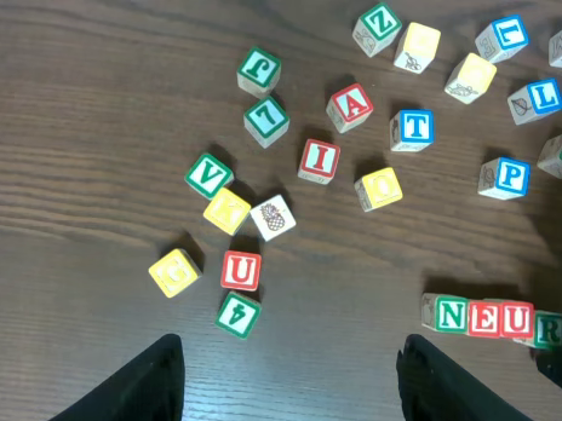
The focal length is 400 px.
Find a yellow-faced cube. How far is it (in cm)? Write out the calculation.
Pixel: (228, 209)
Endpoints: (211, 200), (242, 222)
Size in pixels = √((242 - 211)² + (222 - 200)²) = 38 px
Actual size ≈ 3.1 cm
Depth = focal length × actual size / size in pixels = 400 × 3.1 / 38 = 32.6 cm
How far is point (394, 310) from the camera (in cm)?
36.5
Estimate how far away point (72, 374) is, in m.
0.338
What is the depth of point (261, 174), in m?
0.367
